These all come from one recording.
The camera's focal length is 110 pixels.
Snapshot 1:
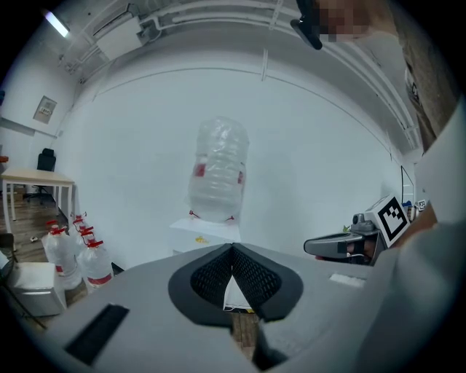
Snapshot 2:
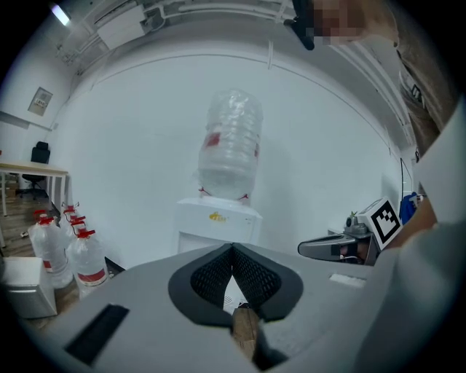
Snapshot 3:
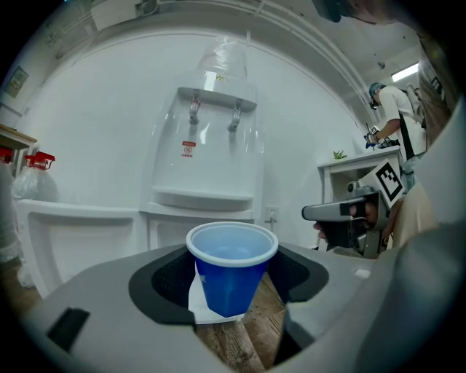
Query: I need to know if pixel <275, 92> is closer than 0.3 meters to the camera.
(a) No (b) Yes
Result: (a)
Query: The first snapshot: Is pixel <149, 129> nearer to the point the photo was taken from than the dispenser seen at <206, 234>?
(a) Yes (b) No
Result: (b)
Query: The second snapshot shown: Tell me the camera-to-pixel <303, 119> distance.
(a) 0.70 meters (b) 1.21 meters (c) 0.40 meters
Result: (a)
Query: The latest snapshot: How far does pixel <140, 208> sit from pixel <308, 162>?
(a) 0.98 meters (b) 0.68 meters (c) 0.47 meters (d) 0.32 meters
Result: (a)
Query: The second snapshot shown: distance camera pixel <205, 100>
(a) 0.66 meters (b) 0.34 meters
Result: (a)
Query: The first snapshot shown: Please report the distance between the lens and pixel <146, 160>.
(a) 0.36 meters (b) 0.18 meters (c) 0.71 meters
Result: (c)
